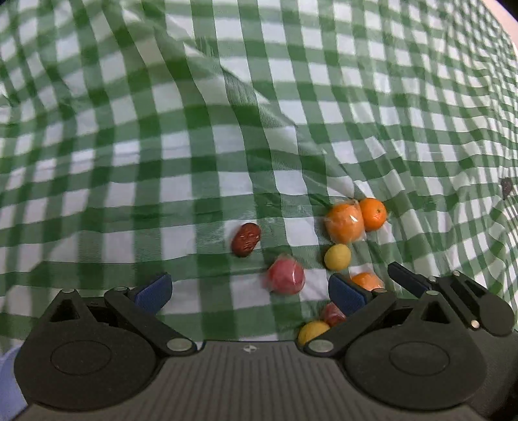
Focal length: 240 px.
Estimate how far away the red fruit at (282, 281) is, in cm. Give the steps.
True size ≈ 3.3 cm
Edges: (274, 292), (298, 263)
Size in pixels = √((298 − 274)² + (292 − 263)²) = 38 px
Depth = focal length × true size ÷ size in pixels = 240 × 3.3 ÷ 38 = 20.8 cm
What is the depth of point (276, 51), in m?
0.250
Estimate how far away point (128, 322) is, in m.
0.067
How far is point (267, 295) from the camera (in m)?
0.201
